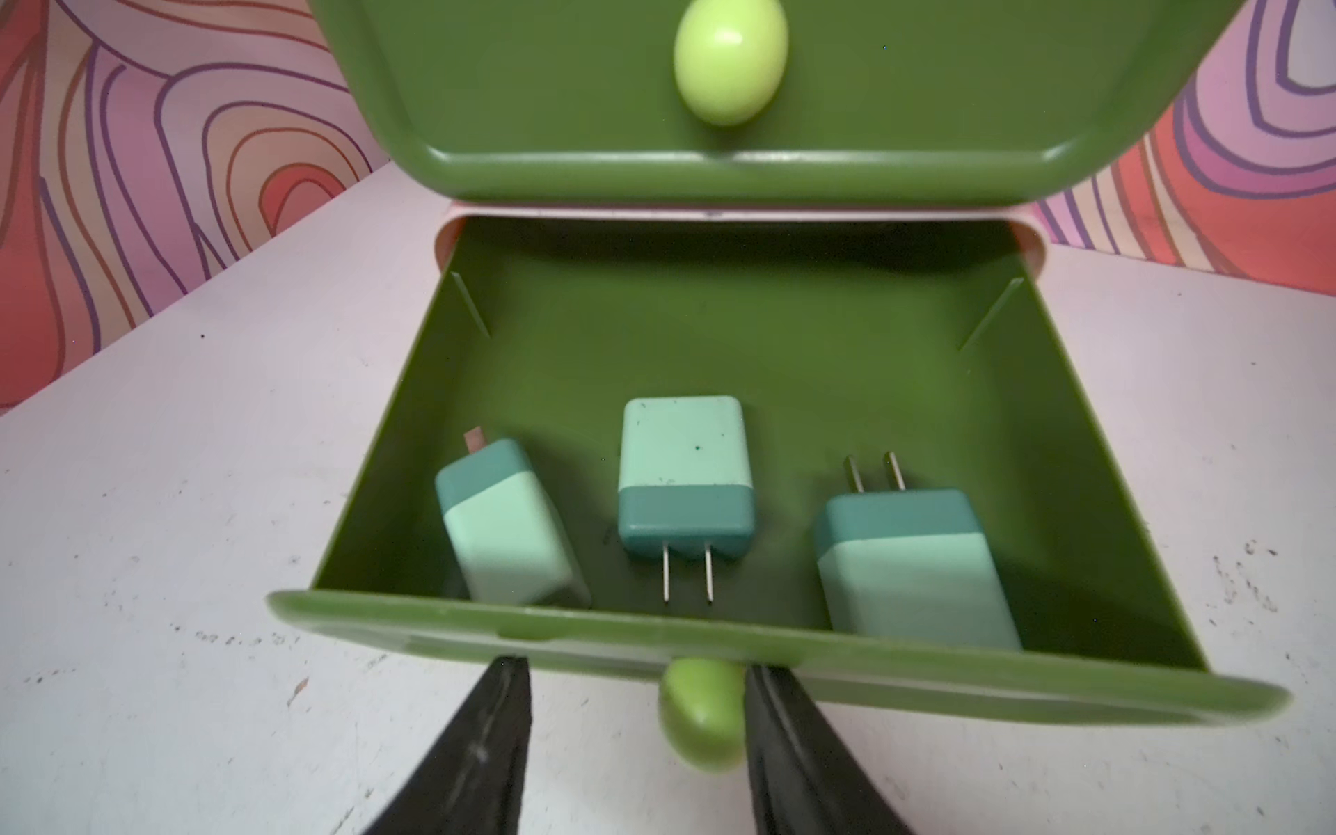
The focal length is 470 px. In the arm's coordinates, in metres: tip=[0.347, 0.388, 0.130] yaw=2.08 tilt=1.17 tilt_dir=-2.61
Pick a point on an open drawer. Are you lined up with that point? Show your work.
Open drawer: at (721, 326)
Spot straight below the gripper: (663, 762)
Offset right in the picture ~ 0.025 m
Offset up in the picture ~ 0.111 m
Picture right, in the arm's axes = (cos(yaw), sin(yaw)) = (cos(2.08), sin(2.08)) = (-0.487, 0.873)
Picture up, in the arm's axes = (-sin(yaw), cos(yaw)) = (-0.873, -0.487)
Move = offset right * picture right + offset up * picture up = 0.025 * (-0.487, 0.873) + 0.111 * (-0.873, -0.487) = (-0.109, -0.032) m
Target = tip + move = (0.347, 0.388) + (-0.109, -0.032) = (0.238, 0.356) m
Distance to move = sqrt((-0.109)**2 + (-0.032)**2) = 0.114 m
Lined up (within 0.02 m)? 0.114 >= 0.02, so no
